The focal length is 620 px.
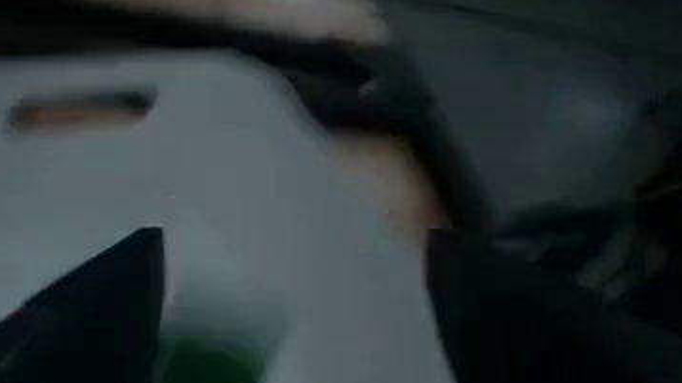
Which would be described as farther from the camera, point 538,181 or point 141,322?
point 538,181

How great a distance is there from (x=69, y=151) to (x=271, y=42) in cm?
19.4

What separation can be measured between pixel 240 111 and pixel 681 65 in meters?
3.767

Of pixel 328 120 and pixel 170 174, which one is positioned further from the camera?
pixel 328 120

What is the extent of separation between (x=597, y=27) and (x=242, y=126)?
355.7cm

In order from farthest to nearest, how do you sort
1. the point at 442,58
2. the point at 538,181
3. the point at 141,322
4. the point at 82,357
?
1. the point at 442,58
2. the point at 538,181
3. the point at 141,322
4. the point at 82,357

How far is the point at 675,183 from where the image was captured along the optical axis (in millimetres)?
2108

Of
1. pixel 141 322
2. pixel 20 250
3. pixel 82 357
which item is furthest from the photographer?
pixel 20 250

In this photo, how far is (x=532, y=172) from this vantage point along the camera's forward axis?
2.175m

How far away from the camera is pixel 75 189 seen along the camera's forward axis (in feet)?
0.729

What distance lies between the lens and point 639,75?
3199 mm

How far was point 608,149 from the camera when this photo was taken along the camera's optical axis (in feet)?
8.281

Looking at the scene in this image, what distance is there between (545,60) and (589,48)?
45.6 centimetres

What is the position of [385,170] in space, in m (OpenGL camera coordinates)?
(0.025, 0.013, -0.379)

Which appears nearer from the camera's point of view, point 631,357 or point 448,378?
point 631,357

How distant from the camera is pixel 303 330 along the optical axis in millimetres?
243

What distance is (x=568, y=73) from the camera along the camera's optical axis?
2883 millimetres

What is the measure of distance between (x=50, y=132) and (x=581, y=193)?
2198 mm

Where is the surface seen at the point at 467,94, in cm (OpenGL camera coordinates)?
(45.7, 36.3, -238.1)

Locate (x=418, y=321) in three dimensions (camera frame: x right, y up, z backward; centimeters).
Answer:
(2.3, -4.0, -20.3)

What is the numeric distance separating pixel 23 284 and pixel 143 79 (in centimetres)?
8.5

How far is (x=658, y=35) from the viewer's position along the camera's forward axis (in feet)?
12.193

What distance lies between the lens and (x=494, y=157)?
214.4 centimetres
